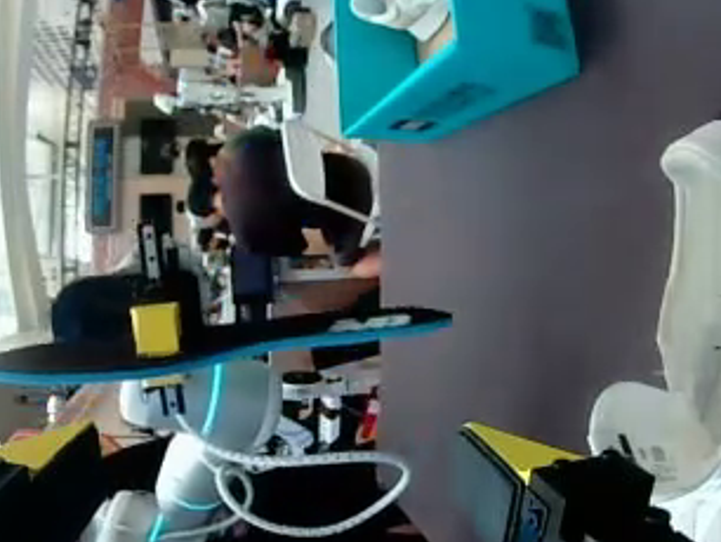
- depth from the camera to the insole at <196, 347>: 24 cm
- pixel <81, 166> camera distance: 660 cm
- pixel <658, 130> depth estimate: 34 cm
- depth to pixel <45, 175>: 656 cm
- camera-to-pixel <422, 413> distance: 80 cm
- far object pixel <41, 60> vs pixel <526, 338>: pixel <41, 60>
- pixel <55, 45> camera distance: 599 cm
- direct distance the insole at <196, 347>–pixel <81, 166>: 777 cm
